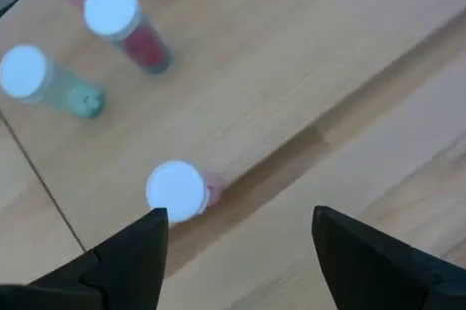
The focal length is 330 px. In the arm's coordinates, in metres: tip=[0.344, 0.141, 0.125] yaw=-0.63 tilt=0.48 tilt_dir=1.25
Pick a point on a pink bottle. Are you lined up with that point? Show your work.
Pink bottle: at (179, 192)
Going straight down, the gripper lands at: (252, 209)
Offset right in the image ≈ -0.027 m
Offset up in the image ≈ 0.011 m
Image right, in the arm's axes = (cos(yaw), sin(yaw)) = (cos(-0.63), sin(-0.63)) = (0.808, -0.589)
Image up, in the arm's axes = (-sin(yaw), cos(yaw)) = (0.589, 0.808)
Move = offset right * image right + offset up * image up = -0.027 * (0.808, -0.589) + 0.011 * (0.589, 0.808) = (-0.015, 0.025) m
New position = tip + move = (0.344, 0.141) + (-0.015, 0.025) = (0.329, 0.166) m
Distance to move = sqrt((-0.015)^2 + 0.025^2) = 0.029 m
Lined up (within 0.02 m)? 0.029 >= 0.02, so no
